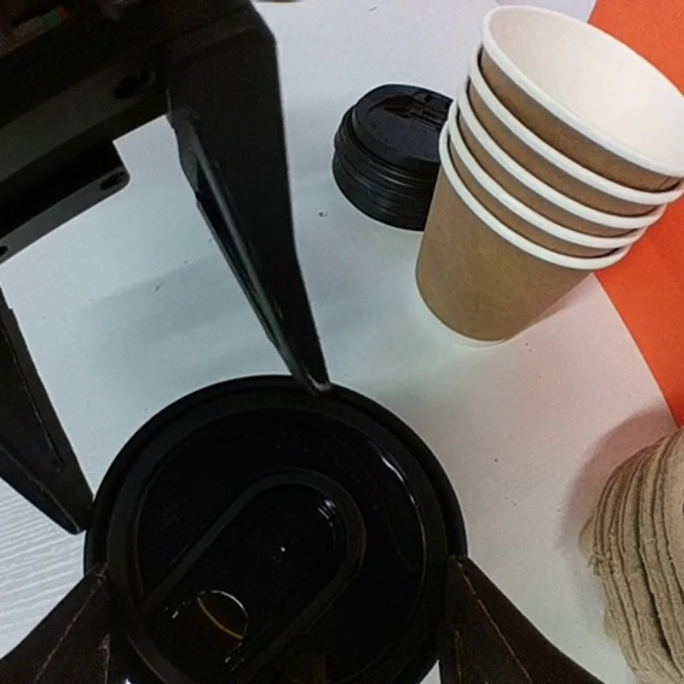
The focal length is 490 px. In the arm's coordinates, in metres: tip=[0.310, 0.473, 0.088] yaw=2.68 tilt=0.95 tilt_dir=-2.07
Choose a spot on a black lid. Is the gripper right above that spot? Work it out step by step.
Black lid: pixel (386, 138)
Where the gripper would land: (279, 592)
Offset right in the picture ≈ 0.062 m
Offset up in the picture ≈ 0.212 m
Picture right, in the arm's axes = (cos(yaw), sin(yaw)) = (cos(2.68), sin(2.68)) = (-0.895, 0.445)
Picture up, in the arm's axes = (-sin(yaw), cos(yaw)) = (-0.445, -0.895)
Move = offset right · picture right + offset up · picture up = 0.062 · (-0.895, 0.445) + 0.212 · (-0.445, -0.895) = (-0.150, -0.162) m
Goal = tip + move = (0.310, 0.473) + (-0.150, -0.162) = (0.160, 0.311) m
Length of the move = √((-0.150)² + (-0.162)²) = 0.221 m
Lined up (within 0.02 m)? 0.221 ≥ 0.02, so no
